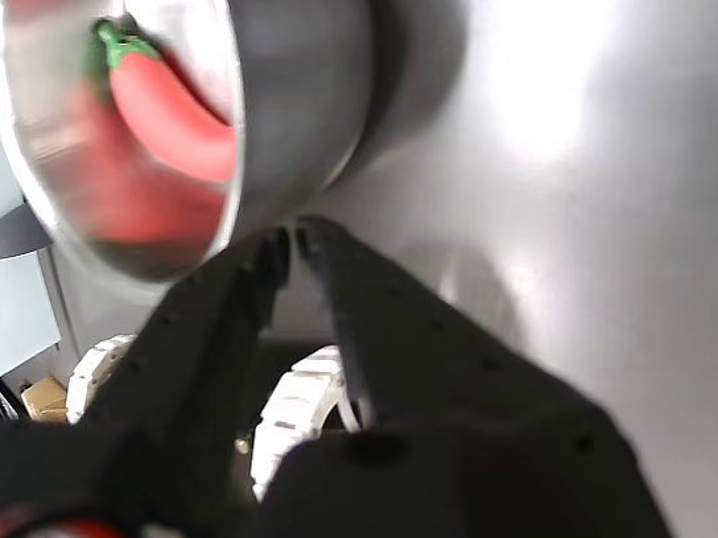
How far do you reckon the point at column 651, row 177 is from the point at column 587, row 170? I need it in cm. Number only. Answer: 2.7
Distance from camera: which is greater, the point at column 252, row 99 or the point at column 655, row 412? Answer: point at column 655, row 412
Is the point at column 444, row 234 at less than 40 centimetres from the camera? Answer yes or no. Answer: yes
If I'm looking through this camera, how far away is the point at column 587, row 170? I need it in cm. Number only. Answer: 20.5
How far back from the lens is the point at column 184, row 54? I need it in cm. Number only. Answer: 29.0
